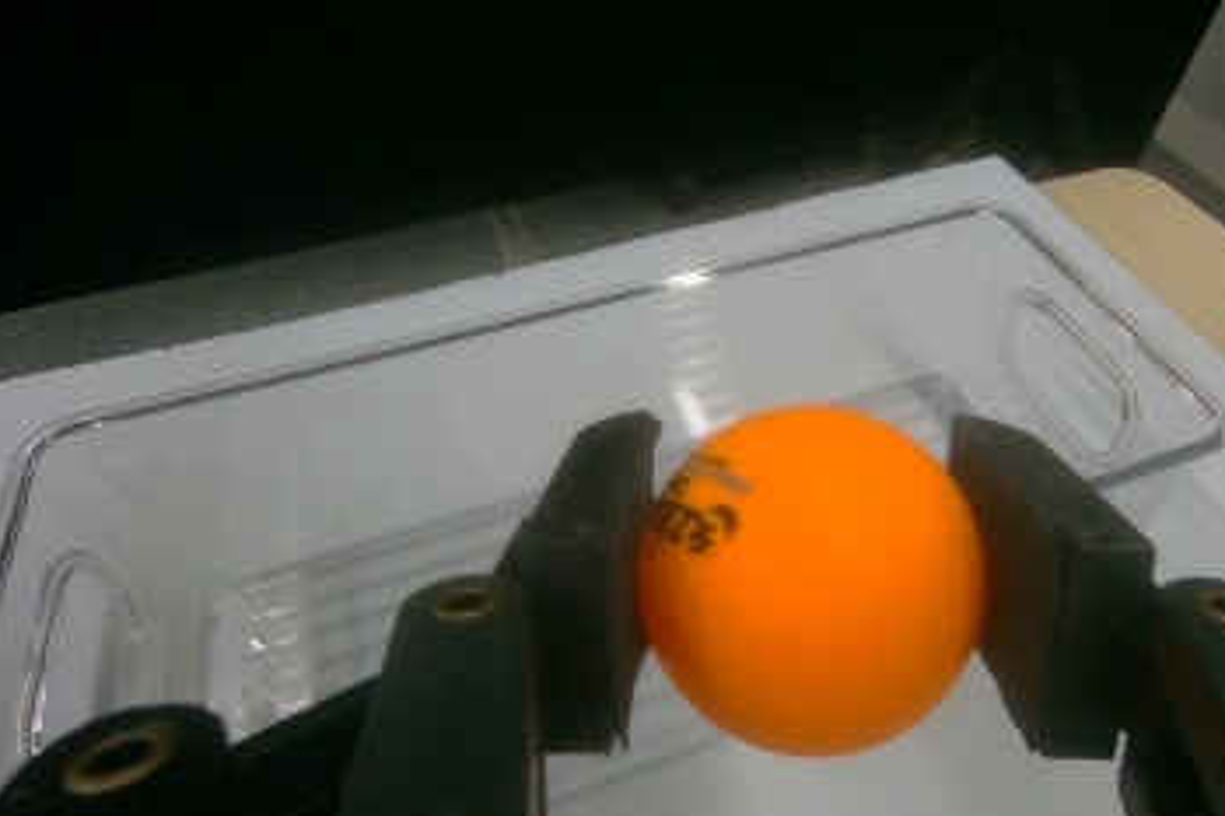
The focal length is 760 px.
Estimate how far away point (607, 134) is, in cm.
120.7
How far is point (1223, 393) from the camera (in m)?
0.280
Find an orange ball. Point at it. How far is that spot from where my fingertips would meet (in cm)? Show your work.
Where the fingertips would meet: at (790, 464), depth ≈ 11.2 cm
Orange ball: at (810, 558), depth ≈ 7.6 cm
Ahead = object depth - fingertip depth = 7.6 - 11.2 = -3.6 cm
Right of the fingertips ≈ -0.1 cm
Down from the fingertips ≈ 0.7 cm
Total distance = √(ahead² + right² + down²) = √((-3.6)² + (-0.1)² + 0.7²) = 3.7 cm
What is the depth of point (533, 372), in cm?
21.3
